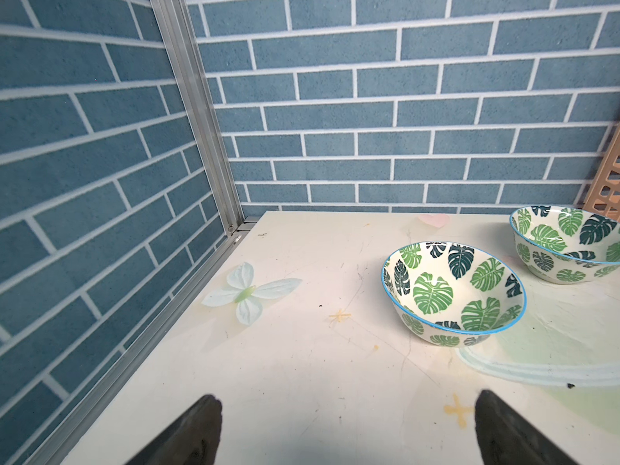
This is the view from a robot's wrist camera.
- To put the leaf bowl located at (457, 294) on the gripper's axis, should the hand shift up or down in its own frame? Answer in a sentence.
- For pointing at the leaf bowl located at (457, 294), the required vertical shift in the tool frame is down.
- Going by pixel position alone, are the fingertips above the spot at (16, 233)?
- No.
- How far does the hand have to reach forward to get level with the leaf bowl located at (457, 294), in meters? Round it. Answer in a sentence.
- Projected onto the approach axis, the distance from the fingertips to the leaf bowl located at (457, 294) comes to 0.17 m.
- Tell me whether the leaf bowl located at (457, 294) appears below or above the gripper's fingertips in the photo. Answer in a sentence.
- The leaf bowl located at (457, 294) appears above the gripper's fingertips in the photo.
